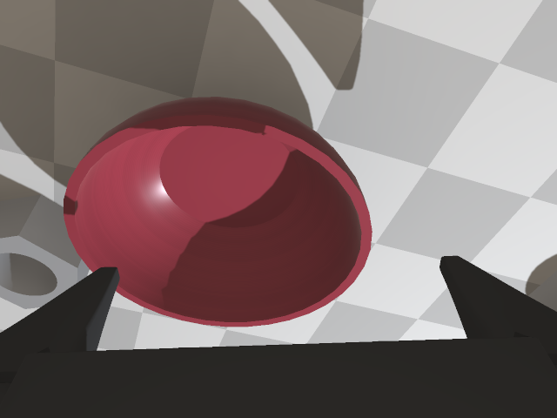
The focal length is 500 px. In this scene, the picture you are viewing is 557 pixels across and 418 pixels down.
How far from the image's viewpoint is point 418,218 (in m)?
0.183

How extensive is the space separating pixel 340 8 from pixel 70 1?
7.1 centimetres

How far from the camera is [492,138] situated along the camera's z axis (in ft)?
0.517

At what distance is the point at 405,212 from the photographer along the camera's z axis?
18.1 centimetres

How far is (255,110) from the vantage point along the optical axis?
123 millimetres

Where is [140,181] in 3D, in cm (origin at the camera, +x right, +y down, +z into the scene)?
(-4.5, -0.9, 16.5)

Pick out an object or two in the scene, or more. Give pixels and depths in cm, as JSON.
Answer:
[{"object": "nut", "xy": [42, 242], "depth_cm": 17.2}, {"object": "bowl", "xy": [219, 212], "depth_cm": 17.9}]

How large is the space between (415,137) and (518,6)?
0.045m

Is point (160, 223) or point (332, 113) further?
point (160, 223)

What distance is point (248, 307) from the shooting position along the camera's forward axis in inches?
7.04

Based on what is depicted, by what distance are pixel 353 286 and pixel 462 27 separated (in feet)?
0.373

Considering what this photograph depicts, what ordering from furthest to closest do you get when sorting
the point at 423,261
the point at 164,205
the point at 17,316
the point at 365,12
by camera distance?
the point at 17,316, the point at 423,261, the point at 164,205, the point at 365,12

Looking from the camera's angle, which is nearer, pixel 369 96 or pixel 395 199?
pixel 369 96

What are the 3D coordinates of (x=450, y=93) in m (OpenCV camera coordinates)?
(0.050, -0.034, 0.147)

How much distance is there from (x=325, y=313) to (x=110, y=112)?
12.7 cm

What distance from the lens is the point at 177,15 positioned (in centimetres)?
13.4

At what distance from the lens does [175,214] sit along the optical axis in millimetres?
178

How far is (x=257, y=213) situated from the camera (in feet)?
0.585
